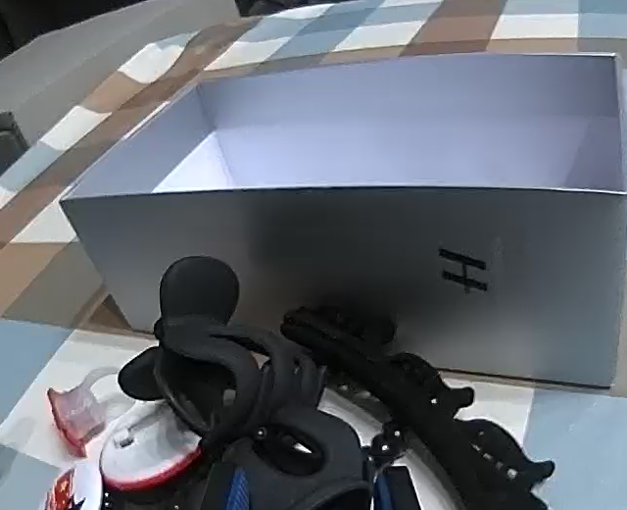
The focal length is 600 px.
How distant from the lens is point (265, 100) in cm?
26.0

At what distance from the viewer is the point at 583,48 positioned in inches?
14.27

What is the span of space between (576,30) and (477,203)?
330mm

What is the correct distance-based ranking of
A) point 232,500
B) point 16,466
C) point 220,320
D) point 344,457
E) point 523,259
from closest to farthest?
1. point 232,500
2. point 344,457
3. point 523,259
4. point 220,320
5. point 16,466

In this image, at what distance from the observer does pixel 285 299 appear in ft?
0.626

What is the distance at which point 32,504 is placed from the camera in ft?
0.580

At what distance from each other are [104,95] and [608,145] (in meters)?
0.467

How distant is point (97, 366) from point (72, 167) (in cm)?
24.9

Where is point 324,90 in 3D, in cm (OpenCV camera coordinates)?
(0.5, -6.9, 24.6)

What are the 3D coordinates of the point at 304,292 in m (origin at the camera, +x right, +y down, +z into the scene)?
(-0.003, 0.012, 0.185)

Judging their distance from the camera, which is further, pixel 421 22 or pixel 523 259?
pixel 421 22

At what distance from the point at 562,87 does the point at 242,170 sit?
0.153 metres

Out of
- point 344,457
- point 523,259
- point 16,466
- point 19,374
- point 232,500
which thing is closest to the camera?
point 232,500

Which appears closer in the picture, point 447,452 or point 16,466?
point 447,452

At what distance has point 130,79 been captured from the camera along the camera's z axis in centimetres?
56.0

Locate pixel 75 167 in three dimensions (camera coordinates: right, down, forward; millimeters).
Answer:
(-176, -69, 425)

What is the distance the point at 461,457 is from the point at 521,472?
0.015 meters

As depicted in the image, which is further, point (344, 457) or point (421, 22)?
point (421, 22)

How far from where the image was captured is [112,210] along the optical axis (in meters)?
0.196

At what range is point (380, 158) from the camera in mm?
255

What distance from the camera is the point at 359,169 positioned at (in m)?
0.262

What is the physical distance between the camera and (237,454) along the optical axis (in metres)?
0.130

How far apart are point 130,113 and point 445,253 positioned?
40.2 cm
